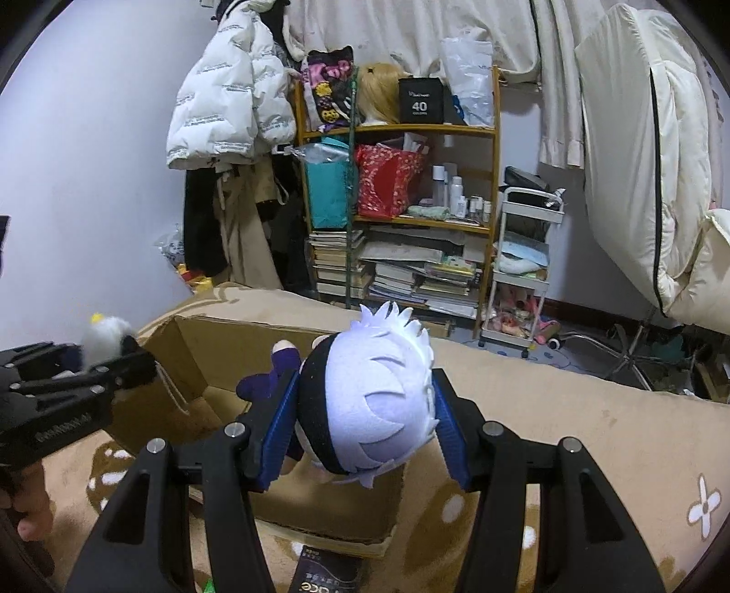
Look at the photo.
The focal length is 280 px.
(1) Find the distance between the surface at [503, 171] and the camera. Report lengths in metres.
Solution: 0.717
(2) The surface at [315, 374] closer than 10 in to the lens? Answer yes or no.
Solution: yes
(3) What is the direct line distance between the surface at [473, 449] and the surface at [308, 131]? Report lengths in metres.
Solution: 1.059
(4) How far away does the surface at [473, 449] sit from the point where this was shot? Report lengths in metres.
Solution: 0.069
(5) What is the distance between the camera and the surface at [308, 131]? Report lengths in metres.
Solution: 0.865
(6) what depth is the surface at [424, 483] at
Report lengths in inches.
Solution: 8.2
